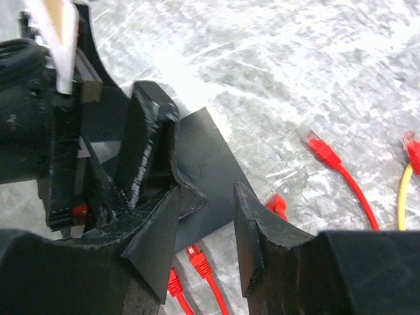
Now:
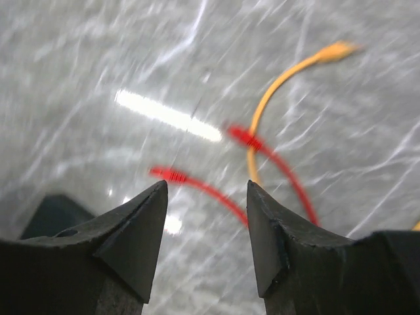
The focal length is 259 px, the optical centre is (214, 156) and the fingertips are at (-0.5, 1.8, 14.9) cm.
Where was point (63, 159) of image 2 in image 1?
[221, 82]
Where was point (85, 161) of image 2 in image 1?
[243, 95]
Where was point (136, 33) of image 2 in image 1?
[353, 4]
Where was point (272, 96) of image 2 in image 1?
out of view
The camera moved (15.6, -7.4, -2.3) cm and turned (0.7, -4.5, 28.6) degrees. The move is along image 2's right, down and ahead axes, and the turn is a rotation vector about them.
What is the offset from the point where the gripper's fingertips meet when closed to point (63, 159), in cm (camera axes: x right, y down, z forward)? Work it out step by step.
Same point in image 1: (221, 82)
Lens distortion: small
Without the rotation = (221, 82) rotated by (-0.7, 4.5, -28.6) degrees = (205, 86)
Parallax in x = 205 - 63 = 142 px
Pixels from centre = 205 - 214 = -9 px
Depth = (focal length * move right - pixels from centre * move ahead) / parallax = (259 * 15.6 - (-9) * (-2.3)) / 142 = (4040.4 - 20.7) / 142 = 4019.7 / 142 = 28.3 cm
Right of the camera = (x - centre x) * depth / focal length = (63 - 214) * 28.3 / 259 = -16.5 cm
Down from the camera = (y - centre y) * depth / focal length = (159 - 156) * 28.3 / 259 = 0.3 cm
Offset = (right, down, depth) - fingertips = (-16.5, 0.3, 28.3) - (-0.5, 1.8, 14.9) = (-16.0, -1.5, 13.4) cm
Between the fingers? no
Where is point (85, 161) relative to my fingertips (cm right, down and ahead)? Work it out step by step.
Same point in image 1: (243, 95)
Lens distortion: small
Without the rotation = (243, 95) rotated by (-0.7, 4.5, -28.6) degrees = (231, 86)
Parallax in x = 231 - 85 = 146 px
Pixels from centre = 231 - 214 = 17 px
Depth = (focal length * move right - pixels from centre * move ahead) / parallax = (259 * 15.6 - 17 * (-2.3)) / 146 = (4040.4 - (-39.1)) / 146 = 4079.5 / 146 = 27.9 cm
Right of the camera = (x - centre x) * depth / focal length = (85 - 214) * 27.9 / 259 = -13.9 cm
Down from the camera = (y - centre y) * depth / focal length = (161 - 156) * 27.9 / 259 = 0.5 cm
Offset = (right, down, depth) - fingertips = (-13.9, 0.5, 27.9) - (-0.5, 1.8, 14.9) = (-13.4, -1.3, 13.0) cm
Between the fingers? no
